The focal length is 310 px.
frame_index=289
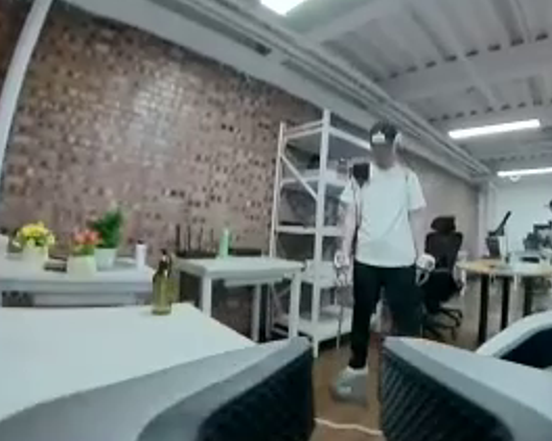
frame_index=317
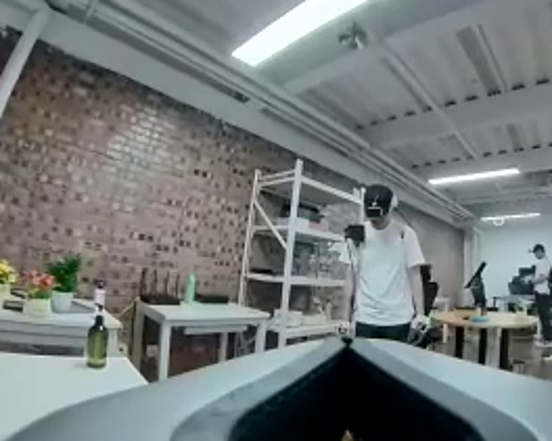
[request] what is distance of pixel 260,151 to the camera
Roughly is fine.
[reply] 2.3 meters
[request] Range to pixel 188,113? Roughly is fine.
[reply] 1.9 meters
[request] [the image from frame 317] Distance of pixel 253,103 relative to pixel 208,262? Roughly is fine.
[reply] 1.1 meters
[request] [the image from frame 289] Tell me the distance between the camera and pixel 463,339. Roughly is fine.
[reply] 1.7 meters
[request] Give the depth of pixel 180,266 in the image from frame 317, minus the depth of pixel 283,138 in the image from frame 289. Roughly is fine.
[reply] -0.4 meters
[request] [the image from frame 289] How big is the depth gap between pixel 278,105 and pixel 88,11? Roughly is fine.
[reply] 0.8 meters
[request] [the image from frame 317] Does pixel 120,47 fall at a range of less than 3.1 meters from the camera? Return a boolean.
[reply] True
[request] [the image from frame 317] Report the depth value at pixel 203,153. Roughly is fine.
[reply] 2.0 meters
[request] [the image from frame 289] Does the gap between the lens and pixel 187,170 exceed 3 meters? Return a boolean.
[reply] False
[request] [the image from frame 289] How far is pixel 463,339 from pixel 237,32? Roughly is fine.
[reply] 2.6 meters
